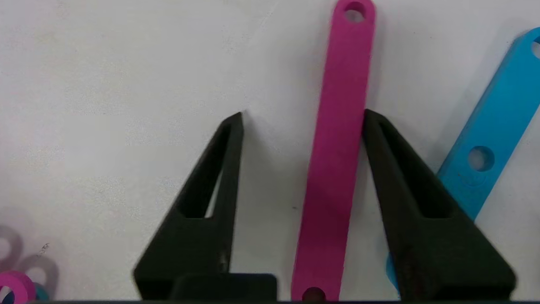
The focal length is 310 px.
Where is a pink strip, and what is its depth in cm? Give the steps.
Position in the image: (334, 158)
Endpoints: (313, 145), (358, 152)
Span in pixels = √((358 − 313)² + (152 − 145)²) = 46 px
Real span ≈ 1.7 cm
Depth = focal length × real span / span in pixels = 310 × 1.7 / 46 = 11.5 cm
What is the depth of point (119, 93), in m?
0.130
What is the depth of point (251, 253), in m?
0.122
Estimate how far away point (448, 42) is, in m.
0.126
